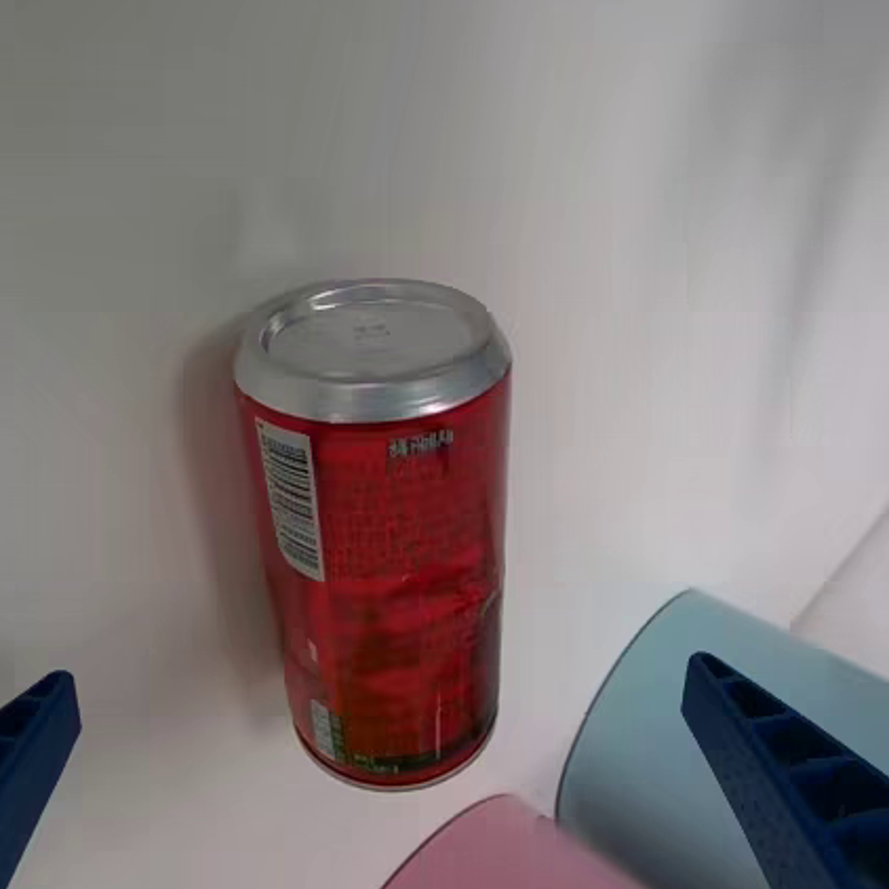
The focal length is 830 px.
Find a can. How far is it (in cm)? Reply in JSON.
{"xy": [376, 453], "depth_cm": 13.7}
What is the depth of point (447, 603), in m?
0.161
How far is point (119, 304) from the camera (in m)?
0.144
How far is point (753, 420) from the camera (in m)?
0.408
